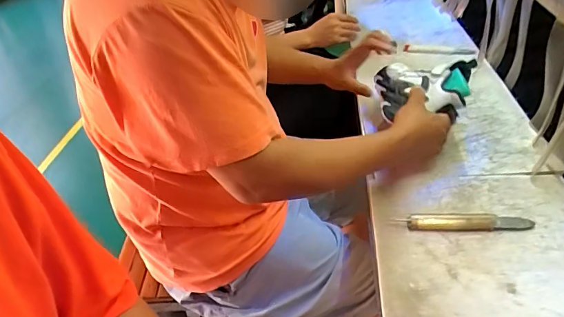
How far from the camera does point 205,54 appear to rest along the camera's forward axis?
1.603 feet

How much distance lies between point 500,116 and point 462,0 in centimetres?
55.4

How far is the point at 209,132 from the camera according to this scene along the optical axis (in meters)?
0.52

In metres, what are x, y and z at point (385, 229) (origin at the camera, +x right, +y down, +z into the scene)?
(0.151, 0.105, 0.624)

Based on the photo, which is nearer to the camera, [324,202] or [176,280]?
[176,280]

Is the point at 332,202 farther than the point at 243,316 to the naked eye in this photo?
Yes

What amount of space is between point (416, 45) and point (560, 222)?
2.180 ft

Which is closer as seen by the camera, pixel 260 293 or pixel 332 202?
pixel 260 293

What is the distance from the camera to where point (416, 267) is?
1.831ft

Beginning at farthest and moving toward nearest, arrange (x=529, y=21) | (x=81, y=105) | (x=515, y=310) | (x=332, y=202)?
1. (x=332, y=202)
2. (x=529, y=21)
3. (x=81, y=105)
4. (x=515, y=310)

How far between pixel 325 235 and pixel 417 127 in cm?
32.9

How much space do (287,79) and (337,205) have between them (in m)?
0.35

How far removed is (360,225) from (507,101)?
0.46 metres

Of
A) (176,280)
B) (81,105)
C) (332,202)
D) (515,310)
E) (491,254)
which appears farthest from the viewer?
(332,202)

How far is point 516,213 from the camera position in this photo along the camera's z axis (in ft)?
2.04

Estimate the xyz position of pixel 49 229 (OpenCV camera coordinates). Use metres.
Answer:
(-0.168, 0.052, 0.307)

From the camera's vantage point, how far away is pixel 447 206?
640mm

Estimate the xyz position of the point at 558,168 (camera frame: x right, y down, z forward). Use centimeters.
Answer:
(43.5, 1.6, 66.9)

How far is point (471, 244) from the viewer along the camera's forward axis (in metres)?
0.58

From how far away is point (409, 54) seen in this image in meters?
1.11

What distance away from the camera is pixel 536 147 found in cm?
73.8

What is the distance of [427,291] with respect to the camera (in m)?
0.53

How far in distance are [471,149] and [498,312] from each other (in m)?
0.33
